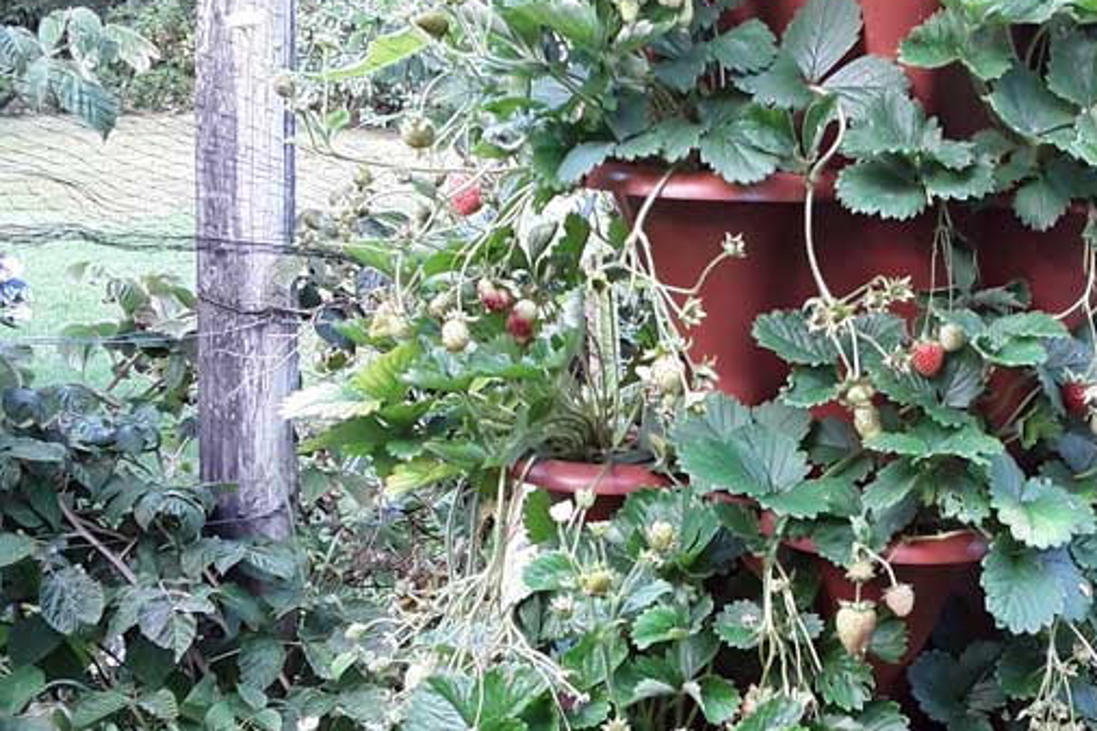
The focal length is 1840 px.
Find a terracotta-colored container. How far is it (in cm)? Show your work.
Position in the image: (837, 257)
Endpoints: (651, 248), (1085, 270)
Span in the image = sqrt((1085 - 651)**2 + (270 - 248)**2) = 435 px
Real span ~ 22.2 cm
Depth = focal length * real span / span in the image = 1840 * 22.2 / 435 = 93.9 cm
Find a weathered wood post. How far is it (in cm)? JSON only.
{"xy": [248, 163], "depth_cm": 172.9}
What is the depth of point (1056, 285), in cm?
94.1
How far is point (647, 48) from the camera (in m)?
0.899
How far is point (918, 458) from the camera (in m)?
0.903
